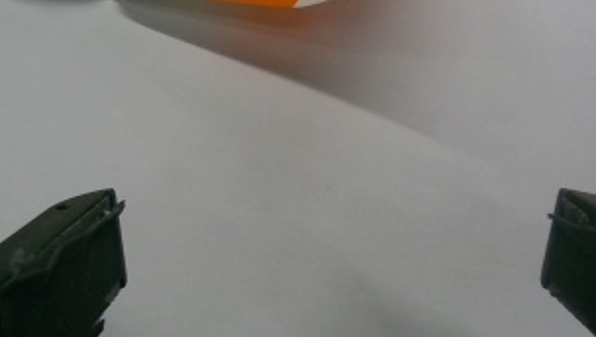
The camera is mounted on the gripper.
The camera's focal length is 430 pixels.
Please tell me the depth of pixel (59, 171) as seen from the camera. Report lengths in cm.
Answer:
about 15.6 centimetres
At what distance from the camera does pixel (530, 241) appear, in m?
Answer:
about 0.150 metres
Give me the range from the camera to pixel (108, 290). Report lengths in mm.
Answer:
about 80 millimetres
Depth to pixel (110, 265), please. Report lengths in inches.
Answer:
about 3.2 inches
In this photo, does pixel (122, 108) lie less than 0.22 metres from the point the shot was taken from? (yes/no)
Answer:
yes
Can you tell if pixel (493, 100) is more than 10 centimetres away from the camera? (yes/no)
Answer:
yes
